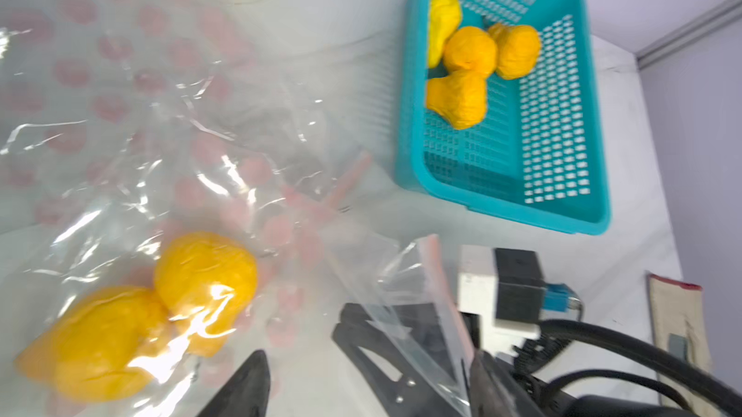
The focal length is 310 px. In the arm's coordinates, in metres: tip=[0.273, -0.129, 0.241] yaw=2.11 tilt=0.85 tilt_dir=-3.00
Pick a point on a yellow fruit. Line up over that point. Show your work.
Yellow fruit: pixel (204, 273)
Going straight down, the gripper lands at: (282, 319)
Gap right in the image ≈ -0.065 m
Gap up in the image ≈ 0.034 m
Image right, in the arm's axes = (cos(yaw), sin(yaw)) = (cos(2.11), sin(2.11)) = (-0.513, 0.858)
Image up, in the arm's axes = (-sin(yaw), cos(yaw)) = (-0.858, -0.513)
Move = gap right * image right + gap up * image up = -0.065 * (-0.513, 0.858) + 0.034 * (-0.858, -0.513) = (0.004, -0.073) m
New position = tip + move = (0.273, -0.129) + (0.004, -0.073) = (0.277, -0.202) m
Length of the move = sqrt(0.004^2 + (-0.073)^2) = 0.073 m
Lined up to begin with (within 0.02 m)? 0.073 >= 0.02, so no
